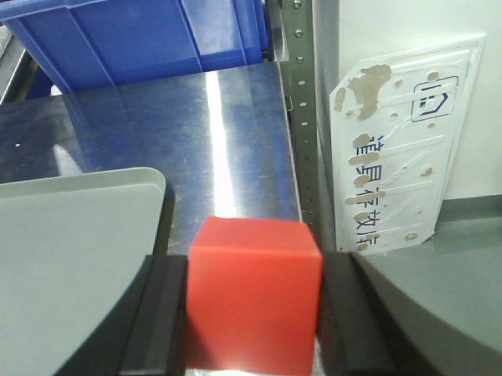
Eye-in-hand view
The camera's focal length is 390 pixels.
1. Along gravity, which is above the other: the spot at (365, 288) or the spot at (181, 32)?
The spot at (365, 288) is higher.
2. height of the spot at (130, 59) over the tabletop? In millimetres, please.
Its height is 32 millimeters.
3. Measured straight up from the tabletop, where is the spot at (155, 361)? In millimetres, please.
Its height is 207 millimeters.
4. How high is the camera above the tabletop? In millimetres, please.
The camera is at 280 millimeters.
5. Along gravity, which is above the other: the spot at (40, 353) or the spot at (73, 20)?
The spot at (73, 20) is higher.
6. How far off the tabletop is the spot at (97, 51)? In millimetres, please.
It's 52 millimeters up.
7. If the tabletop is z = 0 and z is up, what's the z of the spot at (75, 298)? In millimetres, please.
Its height is 0 millimeters.
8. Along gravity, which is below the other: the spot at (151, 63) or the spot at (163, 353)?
The spot at (151, 63) is lower.
